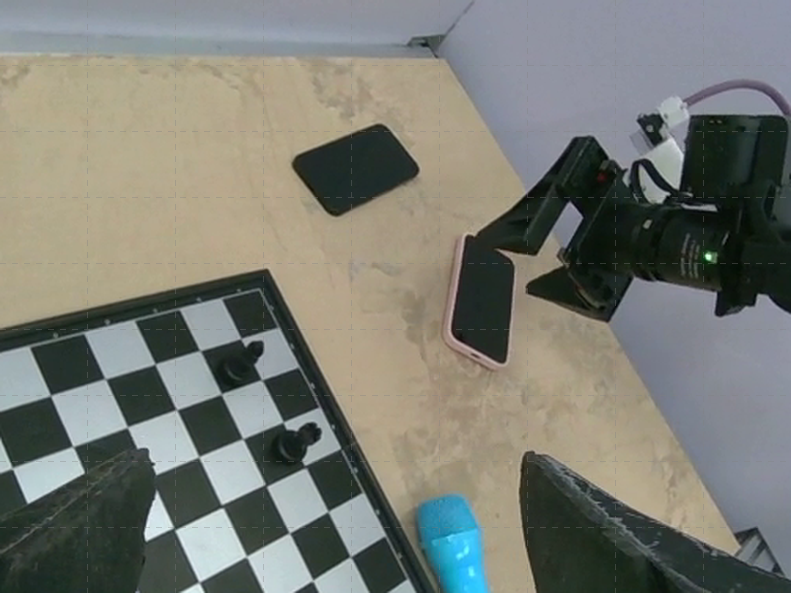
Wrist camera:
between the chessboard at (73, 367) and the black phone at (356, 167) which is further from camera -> black phone
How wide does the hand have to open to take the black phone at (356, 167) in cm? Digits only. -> 7.3
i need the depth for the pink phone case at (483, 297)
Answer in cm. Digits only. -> 70.0
